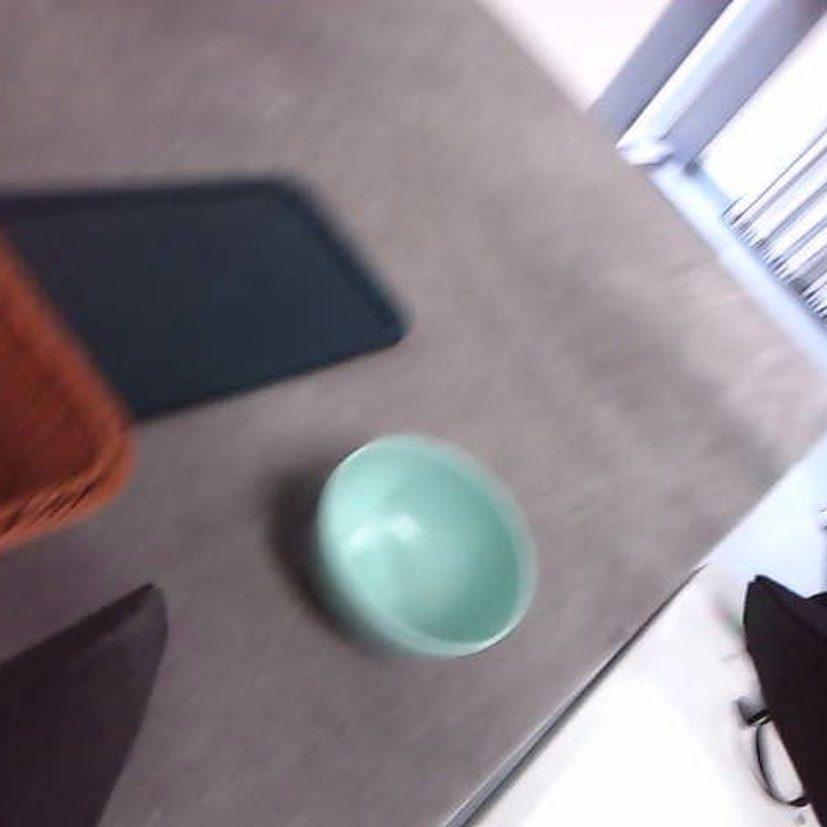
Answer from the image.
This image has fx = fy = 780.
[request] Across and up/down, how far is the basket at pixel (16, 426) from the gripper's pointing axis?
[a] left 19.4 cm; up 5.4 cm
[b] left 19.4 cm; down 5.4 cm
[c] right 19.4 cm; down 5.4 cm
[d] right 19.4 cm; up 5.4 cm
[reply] b
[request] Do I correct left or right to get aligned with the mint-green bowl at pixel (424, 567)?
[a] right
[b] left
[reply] b
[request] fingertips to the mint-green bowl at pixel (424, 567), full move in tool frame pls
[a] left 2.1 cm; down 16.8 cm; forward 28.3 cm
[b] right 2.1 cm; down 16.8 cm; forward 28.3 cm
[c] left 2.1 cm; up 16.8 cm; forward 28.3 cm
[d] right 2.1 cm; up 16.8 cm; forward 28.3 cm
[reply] a
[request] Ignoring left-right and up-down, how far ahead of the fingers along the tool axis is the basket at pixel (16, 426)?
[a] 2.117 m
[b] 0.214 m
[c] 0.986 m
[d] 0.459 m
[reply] b
